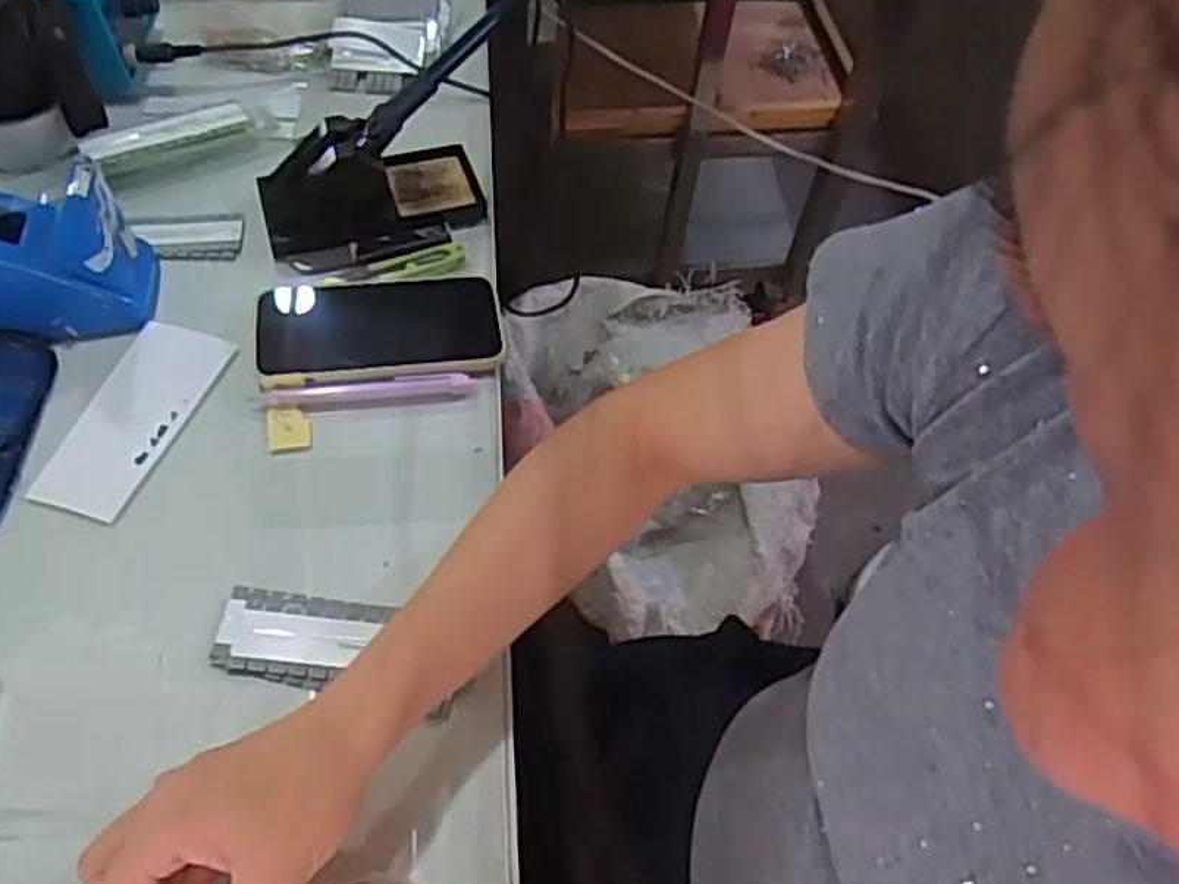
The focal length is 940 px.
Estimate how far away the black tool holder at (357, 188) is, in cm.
67.6
